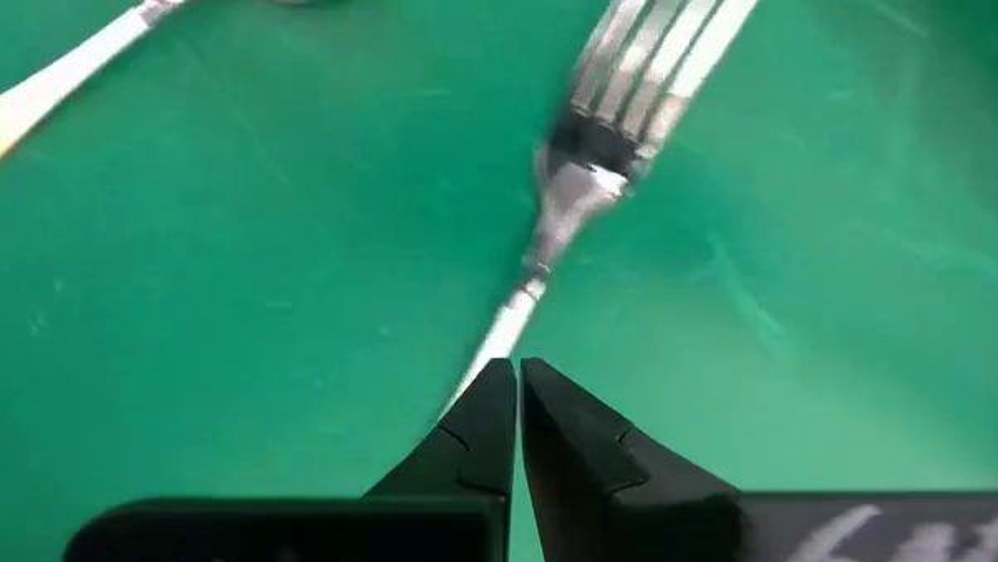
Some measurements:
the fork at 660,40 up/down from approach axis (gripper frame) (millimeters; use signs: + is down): -67
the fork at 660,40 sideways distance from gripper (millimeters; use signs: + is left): -33
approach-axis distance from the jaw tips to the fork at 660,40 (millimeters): 42
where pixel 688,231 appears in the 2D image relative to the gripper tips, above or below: above
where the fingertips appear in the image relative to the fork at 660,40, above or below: below
